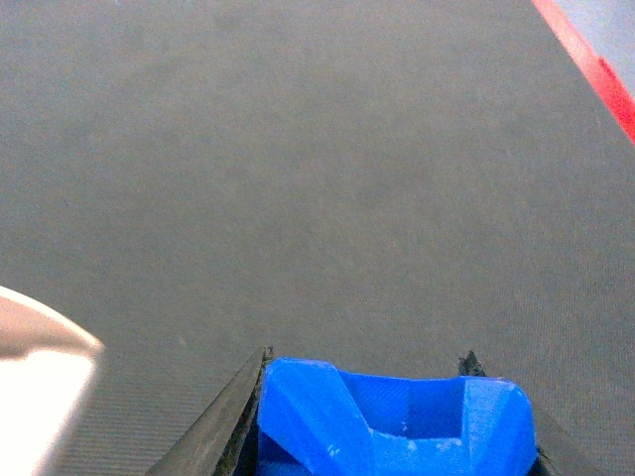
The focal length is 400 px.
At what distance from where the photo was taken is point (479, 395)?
0.067m

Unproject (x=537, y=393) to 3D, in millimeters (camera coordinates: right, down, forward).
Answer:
(121, 85, 224)

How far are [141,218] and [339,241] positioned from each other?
0.166 m

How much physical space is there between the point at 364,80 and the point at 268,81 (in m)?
0.113

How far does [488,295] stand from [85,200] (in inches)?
13.28

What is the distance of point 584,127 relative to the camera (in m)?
0.386

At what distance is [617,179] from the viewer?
13.23 inches

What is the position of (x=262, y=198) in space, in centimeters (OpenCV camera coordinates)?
(-5.4, -4.0, 33.5)

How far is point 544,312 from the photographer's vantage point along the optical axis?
25.7 centimetres

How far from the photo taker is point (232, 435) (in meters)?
0.067

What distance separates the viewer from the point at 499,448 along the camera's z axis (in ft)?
0.202

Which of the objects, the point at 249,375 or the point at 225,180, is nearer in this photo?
the point at 249,375

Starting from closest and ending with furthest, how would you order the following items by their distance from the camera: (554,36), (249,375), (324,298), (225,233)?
(249,375), (324,298), (225,233), (554,36)

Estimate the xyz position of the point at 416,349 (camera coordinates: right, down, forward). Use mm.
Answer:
(56, 65, 244)

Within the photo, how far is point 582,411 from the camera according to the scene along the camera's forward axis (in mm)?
217

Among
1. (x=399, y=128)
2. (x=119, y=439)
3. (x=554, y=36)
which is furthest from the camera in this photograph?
(x=554, y=36)

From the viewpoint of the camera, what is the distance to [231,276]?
0.930 feet

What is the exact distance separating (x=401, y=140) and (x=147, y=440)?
319mm

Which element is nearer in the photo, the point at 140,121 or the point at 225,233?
the point at 225,233

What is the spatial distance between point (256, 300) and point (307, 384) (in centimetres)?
20.6

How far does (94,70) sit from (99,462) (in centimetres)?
47.9

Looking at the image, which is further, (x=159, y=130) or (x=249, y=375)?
(x=159, y=130)

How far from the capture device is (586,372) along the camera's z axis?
23.0cm
